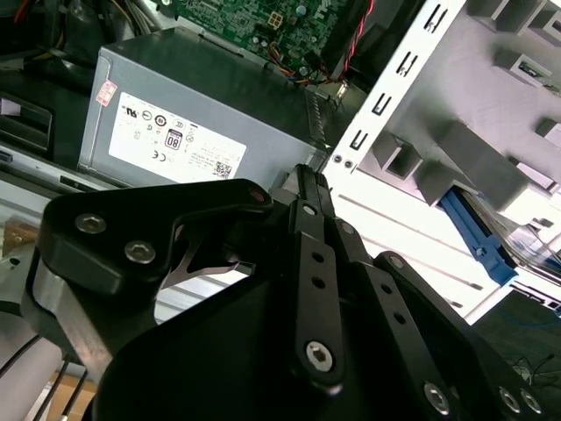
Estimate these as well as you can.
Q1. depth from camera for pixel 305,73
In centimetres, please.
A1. 31.6 centimetres.

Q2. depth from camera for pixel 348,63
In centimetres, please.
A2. 18.1 centimetres.

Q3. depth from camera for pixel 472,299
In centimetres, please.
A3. 49.0 centimetres.

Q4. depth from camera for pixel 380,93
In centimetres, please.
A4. 17.6 centimetres.

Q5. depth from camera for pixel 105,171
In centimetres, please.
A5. 22.2 centimetres.

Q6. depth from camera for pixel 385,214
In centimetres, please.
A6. 42.0 centimetres.

